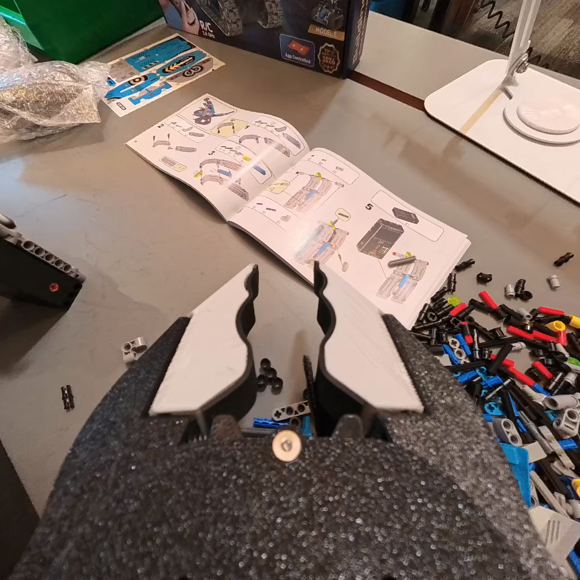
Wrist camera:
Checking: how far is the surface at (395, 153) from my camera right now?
about 268 millimetres
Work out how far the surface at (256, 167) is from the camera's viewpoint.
about 244 millimetres
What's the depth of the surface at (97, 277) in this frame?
about 217 millimetres
